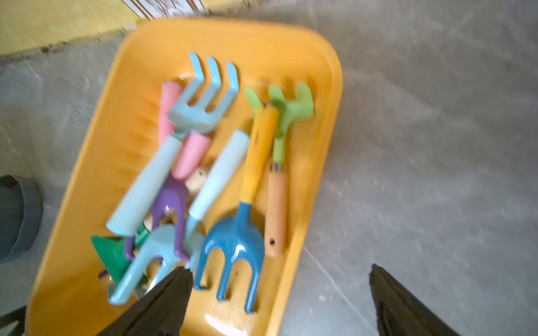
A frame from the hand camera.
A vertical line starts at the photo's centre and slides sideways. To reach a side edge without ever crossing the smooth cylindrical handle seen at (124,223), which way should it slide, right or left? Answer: Right.
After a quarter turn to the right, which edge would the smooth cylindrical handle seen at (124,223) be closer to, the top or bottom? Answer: Top.
